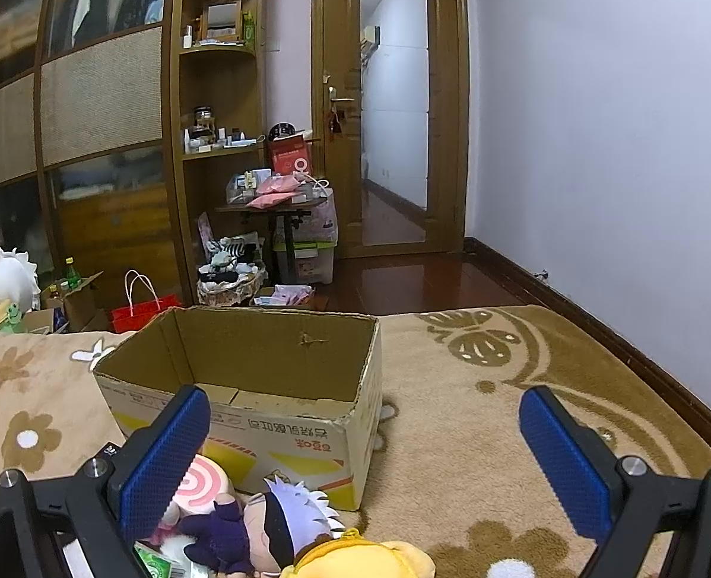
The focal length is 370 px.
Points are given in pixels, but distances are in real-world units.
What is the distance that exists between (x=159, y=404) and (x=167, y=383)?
14.3 centimetres

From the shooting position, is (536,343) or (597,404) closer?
(597,404)

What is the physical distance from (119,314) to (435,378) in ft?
3.199

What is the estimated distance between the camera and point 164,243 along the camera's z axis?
141.1 cm

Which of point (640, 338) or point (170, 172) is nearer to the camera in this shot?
point (640, 338)

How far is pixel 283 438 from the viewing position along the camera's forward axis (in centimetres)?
23.6

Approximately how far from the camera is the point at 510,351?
1.542 feet

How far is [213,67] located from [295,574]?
5.703 feet

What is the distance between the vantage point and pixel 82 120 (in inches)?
43.03

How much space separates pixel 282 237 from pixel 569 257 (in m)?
1.288

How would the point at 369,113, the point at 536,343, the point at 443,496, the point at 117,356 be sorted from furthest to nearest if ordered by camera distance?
the point at 369,113 → the point at 536,343 → the point at 117,356 → the point at 443,496

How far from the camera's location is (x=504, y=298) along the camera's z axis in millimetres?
1703

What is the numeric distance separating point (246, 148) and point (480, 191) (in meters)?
1.380

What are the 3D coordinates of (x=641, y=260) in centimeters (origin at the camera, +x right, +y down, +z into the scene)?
(96.5, -9.1, 95.8)

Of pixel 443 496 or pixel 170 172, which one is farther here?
pixel 170 172

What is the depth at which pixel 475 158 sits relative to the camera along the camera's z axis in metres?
2.051

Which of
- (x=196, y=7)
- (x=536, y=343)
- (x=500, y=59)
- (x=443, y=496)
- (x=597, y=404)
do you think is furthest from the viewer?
(x=500, y=59)

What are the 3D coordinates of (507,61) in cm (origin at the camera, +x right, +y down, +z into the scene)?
(78.3, -118.2, 151.5)

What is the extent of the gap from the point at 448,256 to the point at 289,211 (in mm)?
1229

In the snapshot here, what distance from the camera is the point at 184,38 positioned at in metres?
1.074

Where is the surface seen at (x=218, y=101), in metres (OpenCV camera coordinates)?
(-0.617, -0.831, 1.403)

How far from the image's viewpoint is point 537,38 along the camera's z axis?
48.69 inches

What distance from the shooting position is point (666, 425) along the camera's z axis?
29.7 cm
